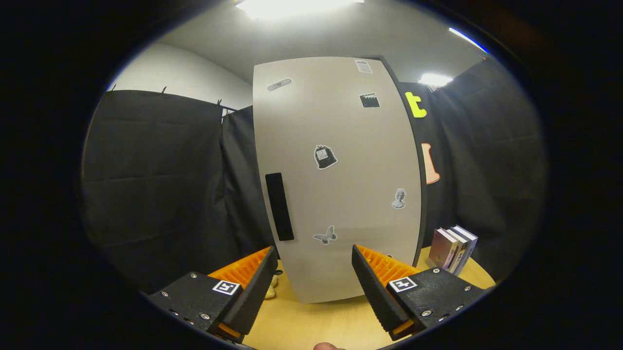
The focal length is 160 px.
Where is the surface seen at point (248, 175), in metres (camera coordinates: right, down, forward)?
(-0.446, -0.043, 0.989)

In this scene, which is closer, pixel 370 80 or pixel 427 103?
pixel 370 80

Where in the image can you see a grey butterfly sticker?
(325,236)

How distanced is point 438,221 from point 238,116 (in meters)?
1.735

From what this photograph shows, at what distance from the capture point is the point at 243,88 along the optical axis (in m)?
1.595

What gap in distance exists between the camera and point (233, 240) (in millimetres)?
894

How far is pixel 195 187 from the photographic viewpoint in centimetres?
78.4

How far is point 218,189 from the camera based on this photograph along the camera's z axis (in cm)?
92.6

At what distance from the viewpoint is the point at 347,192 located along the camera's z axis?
0.909 feet

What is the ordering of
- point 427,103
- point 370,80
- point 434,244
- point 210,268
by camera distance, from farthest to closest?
point 427,103, point 210,268, point 434,244, point 370,80

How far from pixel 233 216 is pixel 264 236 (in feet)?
0.844

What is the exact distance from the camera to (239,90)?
1506 mm

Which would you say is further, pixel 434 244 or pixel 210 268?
pixel 210 268

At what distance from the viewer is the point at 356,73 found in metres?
0.258

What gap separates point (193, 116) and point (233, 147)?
0.442m

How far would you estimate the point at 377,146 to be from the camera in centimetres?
27.2

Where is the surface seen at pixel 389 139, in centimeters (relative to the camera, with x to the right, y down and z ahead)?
(13.9, -9.1, 27.1)

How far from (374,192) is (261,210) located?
0.814 metres
